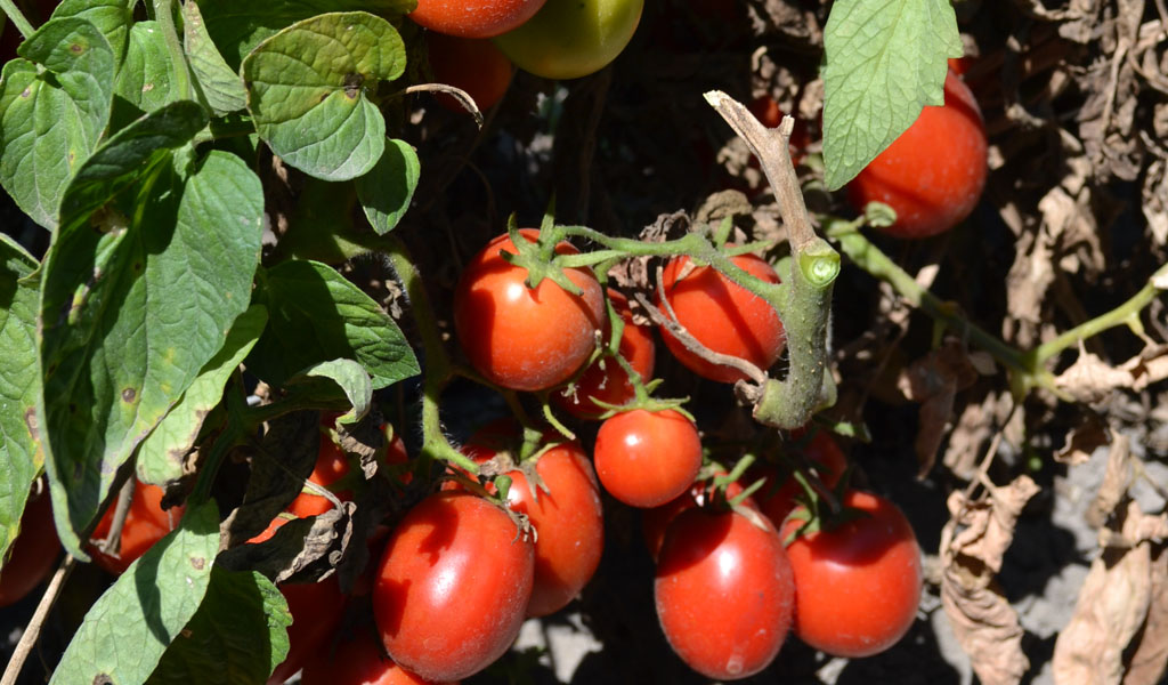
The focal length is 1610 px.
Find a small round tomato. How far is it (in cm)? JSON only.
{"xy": [452, 587], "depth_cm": 48.4}
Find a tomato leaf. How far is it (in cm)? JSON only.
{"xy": [137, 309], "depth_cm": 40.4}
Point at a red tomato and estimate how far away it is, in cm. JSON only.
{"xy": [557, 521], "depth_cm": 52.5}
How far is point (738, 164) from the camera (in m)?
0.60
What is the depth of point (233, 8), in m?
0.44
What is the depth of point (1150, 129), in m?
0.65
